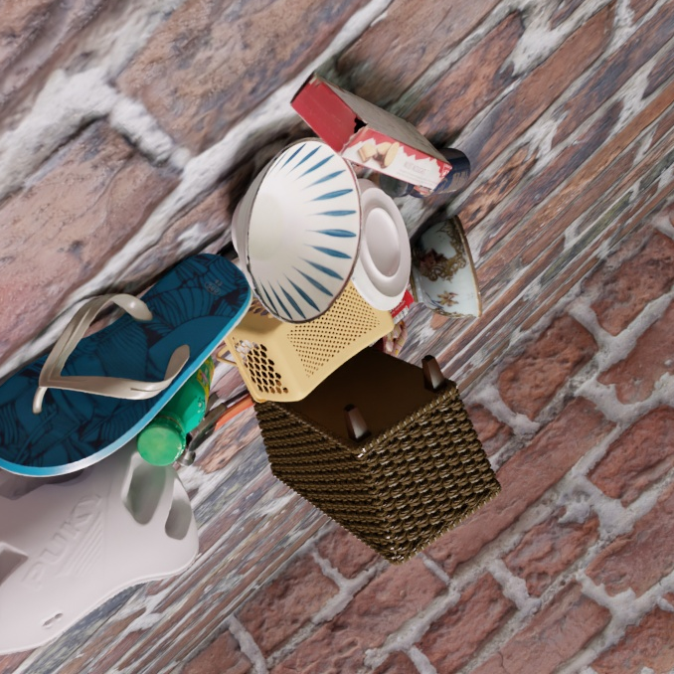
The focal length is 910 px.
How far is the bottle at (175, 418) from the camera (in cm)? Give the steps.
Edge pixels: (214, 365), (137, 451)
Actual size ≈ 11.8 cm
Apparent size = √((214 − 137)² + (451 − 365)²) = 115 px
Depth = focal length × actual size / apparent size = 910 × 11.8 / 115 = 93.4 cm
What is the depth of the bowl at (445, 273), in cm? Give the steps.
Edge pixels: (438, 220), (457, 318)
Actual size ≈ 15.1 cm
Apparent size = √((457 − 438)² + (318 − 220)²) = 100 px
Depth = focal length × actual size / apparent size = 910 × 15.1 / 100 = 137.4 cm
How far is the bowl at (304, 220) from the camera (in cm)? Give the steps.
Edge pixels: (297, 141), (297, 322)
Actual size ≈ 17.6 cm
Apparent size = 322 − 141 = 181 px
Depth = focal length × actual size / apparent size = 910 × 17.6 / 181 = 88.5 cm
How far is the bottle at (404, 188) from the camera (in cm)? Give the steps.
Edge pixels: (388, 195), (468, 158)
Actual size ≈ 10.8 cm
Apparent size = √((468 − 388)² + (195 − 158)²) = 88 px
Depth = focal length × actual size / apparent size = 910 × 10.8 / 88 = 111.7 cm
